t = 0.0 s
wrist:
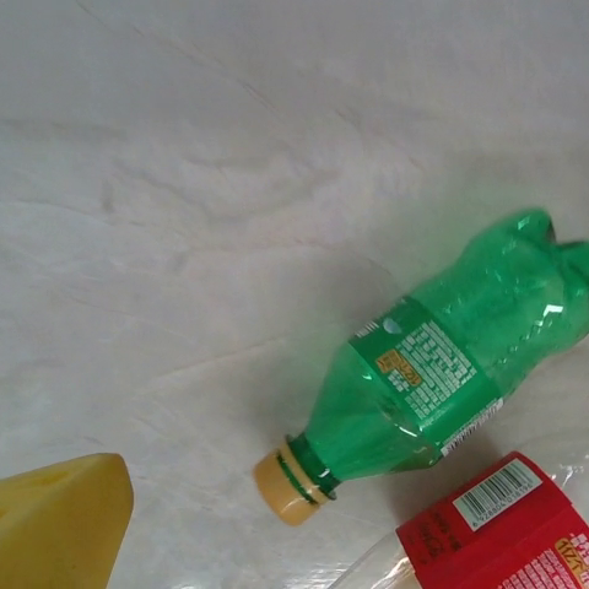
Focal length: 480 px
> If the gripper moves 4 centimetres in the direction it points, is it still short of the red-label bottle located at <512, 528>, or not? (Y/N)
Y
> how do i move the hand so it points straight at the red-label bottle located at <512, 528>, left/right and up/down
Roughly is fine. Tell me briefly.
Shift it 6 centimetres right and 9 centimetres down.
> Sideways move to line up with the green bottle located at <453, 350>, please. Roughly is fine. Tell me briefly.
My estimate is 3 centimetres right.
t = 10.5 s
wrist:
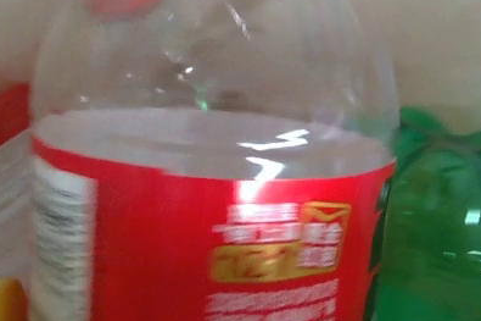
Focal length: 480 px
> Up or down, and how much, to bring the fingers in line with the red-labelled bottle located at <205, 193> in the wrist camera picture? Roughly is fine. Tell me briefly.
It's 3 centimetres up.
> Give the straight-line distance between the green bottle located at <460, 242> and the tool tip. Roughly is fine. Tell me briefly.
Roughly 5 centimetres.
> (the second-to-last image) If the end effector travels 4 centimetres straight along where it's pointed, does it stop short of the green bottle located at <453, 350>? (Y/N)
Y
